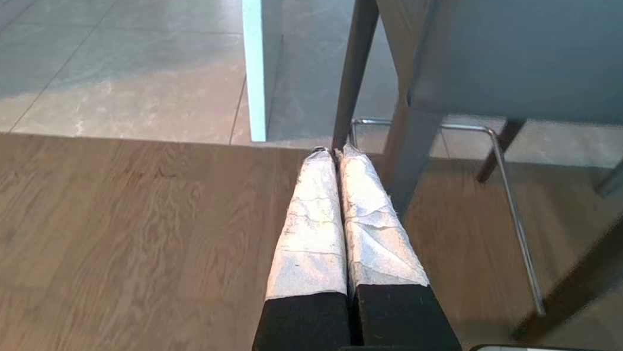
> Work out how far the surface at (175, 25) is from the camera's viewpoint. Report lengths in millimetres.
1421 millimetres
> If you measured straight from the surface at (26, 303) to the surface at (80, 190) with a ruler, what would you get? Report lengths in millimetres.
277 millimetres
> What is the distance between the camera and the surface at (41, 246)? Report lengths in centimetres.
78.3 centimetres
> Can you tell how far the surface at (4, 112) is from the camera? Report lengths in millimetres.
1043 millimetres
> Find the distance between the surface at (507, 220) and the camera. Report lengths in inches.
36.2 inches
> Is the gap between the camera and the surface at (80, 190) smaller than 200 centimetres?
yes
